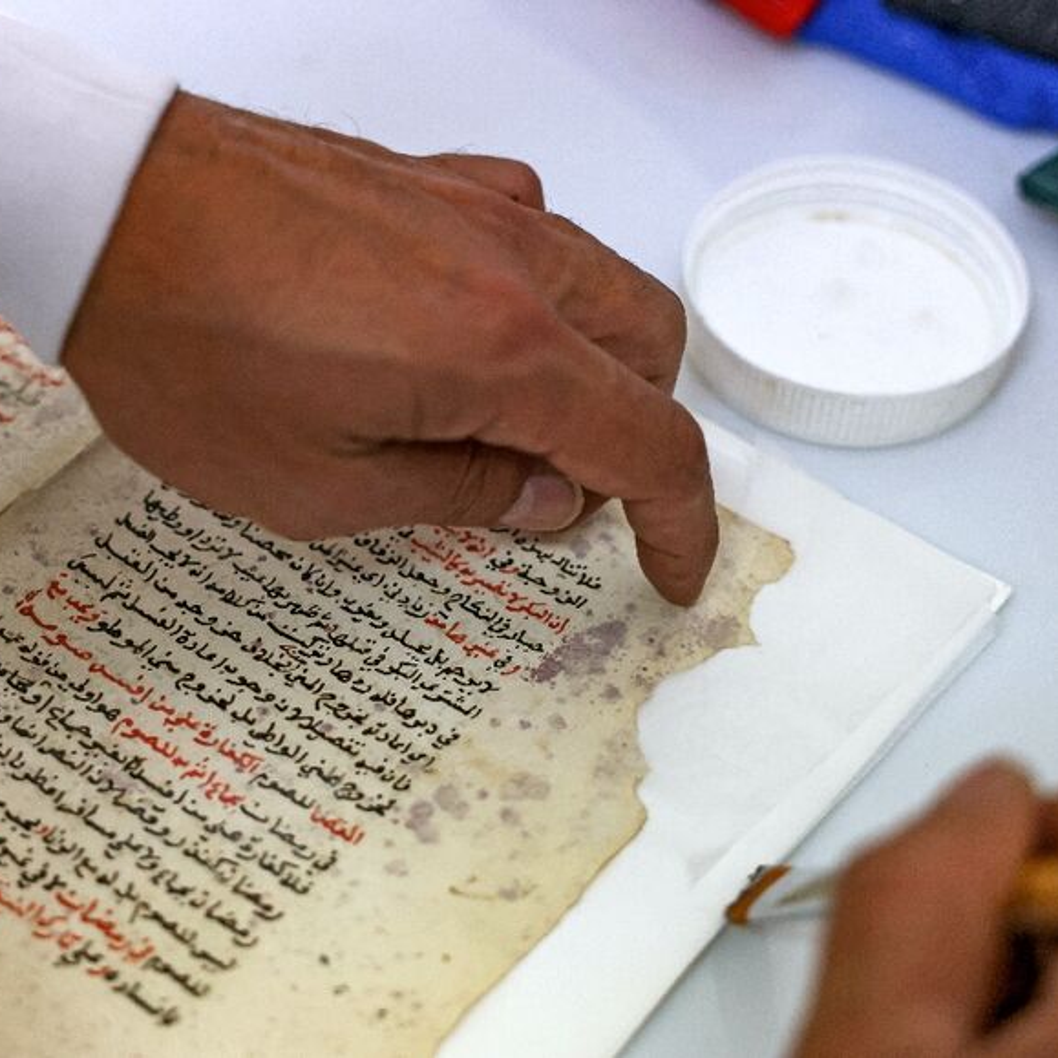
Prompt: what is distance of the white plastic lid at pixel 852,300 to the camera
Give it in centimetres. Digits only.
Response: 52.2

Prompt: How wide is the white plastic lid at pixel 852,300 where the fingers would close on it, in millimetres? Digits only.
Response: 74

